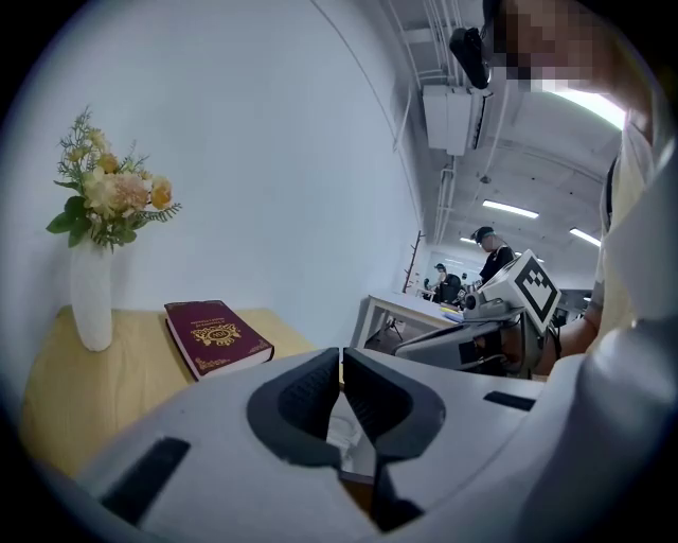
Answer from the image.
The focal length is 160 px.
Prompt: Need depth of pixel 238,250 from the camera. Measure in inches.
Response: 16.5

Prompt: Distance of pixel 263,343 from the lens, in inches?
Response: 11.5

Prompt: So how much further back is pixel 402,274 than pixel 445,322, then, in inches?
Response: 60.2

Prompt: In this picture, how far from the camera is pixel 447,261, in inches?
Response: 149.6

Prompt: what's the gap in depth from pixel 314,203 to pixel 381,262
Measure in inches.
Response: 34.6

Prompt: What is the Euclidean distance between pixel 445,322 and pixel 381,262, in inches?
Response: 30.5

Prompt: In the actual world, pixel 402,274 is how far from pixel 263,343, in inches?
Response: 97.5

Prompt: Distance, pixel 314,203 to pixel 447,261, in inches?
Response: 172.1

